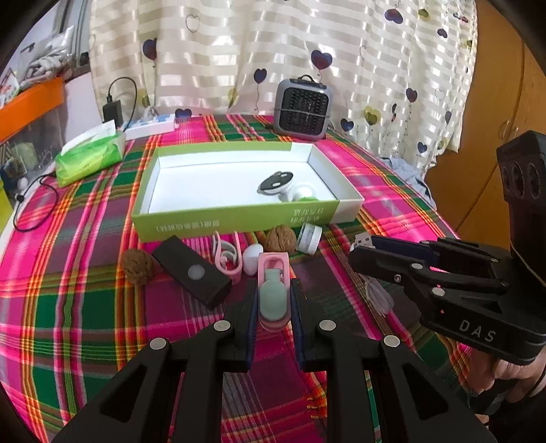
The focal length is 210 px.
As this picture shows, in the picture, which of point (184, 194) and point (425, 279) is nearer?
point (425, 279)

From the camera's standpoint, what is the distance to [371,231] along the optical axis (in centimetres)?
24.1

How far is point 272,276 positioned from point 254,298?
20 millimetres

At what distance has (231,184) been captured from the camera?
10.27 inches

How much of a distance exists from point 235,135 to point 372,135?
1.835ft

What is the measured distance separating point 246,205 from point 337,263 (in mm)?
103

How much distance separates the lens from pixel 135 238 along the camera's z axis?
0.179m

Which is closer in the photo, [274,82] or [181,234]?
[181,234]

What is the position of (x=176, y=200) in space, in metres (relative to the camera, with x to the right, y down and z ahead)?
(-0.113, -0.036, 0.226)

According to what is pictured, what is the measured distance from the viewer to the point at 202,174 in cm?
26.9

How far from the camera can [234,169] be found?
0.288 metres

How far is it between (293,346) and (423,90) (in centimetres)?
94.8

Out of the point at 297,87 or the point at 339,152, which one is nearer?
the point at 297,87

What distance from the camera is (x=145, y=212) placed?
19.5cm

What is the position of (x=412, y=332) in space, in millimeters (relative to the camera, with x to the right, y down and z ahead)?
(130, 95, 147)

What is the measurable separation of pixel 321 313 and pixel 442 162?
3.515 ft

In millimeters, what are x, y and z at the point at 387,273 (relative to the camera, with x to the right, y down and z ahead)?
(67, 25, 109)

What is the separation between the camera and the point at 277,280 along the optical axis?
0.113 metres

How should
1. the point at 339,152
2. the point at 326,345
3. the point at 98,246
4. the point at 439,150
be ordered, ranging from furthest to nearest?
the point at 439,150, the point at 339,152, the point at 98,246, the point at 326,345

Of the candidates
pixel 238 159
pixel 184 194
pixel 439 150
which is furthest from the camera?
pixel 439 150

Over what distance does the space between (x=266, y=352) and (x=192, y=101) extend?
0.565m

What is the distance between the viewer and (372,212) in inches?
10.58

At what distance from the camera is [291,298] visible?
102 mm
